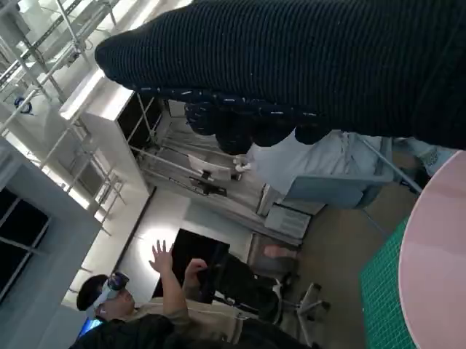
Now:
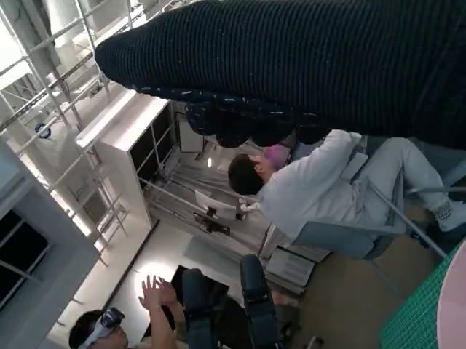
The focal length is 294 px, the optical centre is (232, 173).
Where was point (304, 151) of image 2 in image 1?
hidden
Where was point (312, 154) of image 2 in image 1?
hidden
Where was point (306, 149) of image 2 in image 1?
hidden
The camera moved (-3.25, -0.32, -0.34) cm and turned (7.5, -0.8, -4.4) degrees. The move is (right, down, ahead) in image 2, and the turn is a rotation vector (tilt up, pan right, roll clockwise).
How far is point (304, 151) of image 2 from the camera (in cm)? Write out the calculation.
In image 1: hidden, so can't triangulate
Depth by eye ~ 165.9 cm
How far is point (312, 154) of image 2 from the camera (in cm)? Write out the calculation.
In image 1: hidden, so can't triangulate
Depth by eye ~ 128.1 cm
